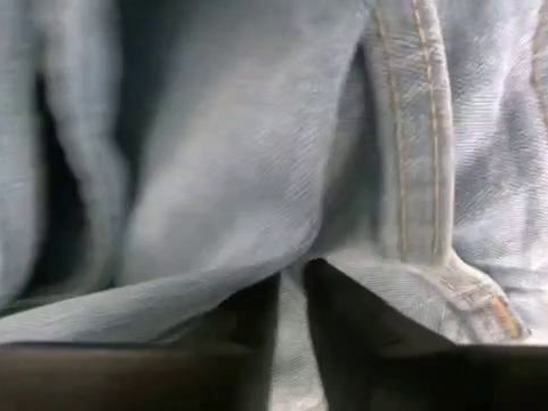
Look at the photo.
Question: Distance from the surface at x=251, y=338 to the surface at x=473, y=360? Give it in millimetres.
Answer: Around 35 mm, point to point.

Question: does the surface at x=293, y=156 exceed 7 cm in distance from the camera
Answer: yep

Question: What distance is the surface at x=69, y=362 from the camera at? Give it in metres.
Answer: Maybe 0.034 m.

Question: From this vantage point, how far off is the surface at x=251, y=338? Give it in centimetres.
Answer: Approximately 6.2 cm.

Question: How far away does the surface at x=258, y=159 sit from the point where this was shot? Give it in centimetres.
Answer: Depth: 8.9 cm.

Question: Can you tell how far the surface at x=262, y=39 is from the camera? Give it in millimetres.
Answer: Close to 92 mm.

